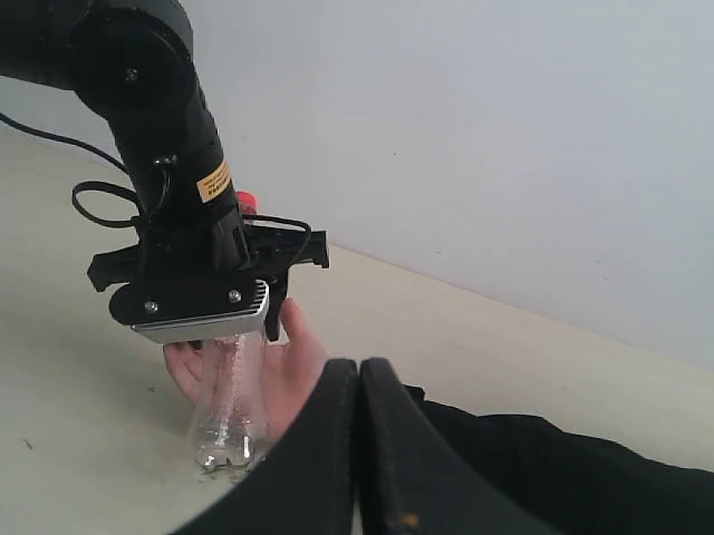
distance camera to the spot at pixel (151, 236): 32.6 centimetres
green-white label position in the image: not in this picture
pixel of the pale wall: (502, 146)
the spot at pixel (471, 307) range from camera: 74.9 centimetres
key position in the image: not found
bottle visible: true
